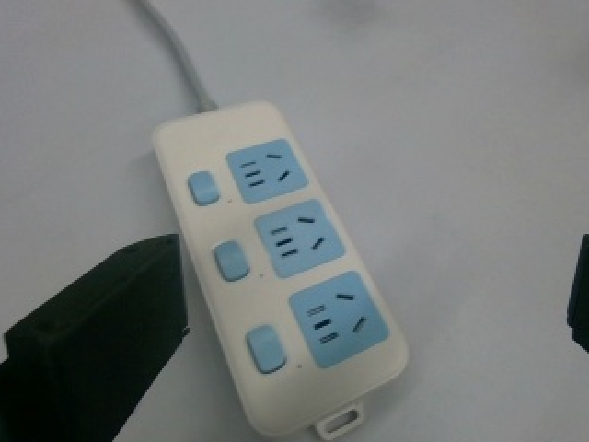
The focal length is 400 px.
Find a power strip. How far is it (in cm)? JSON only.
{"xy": [315, 347], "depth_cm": 17.0}
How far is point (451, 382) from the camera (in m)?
0.198
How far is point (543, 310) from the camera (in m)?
0.224
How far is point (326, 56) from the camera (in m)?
0.307
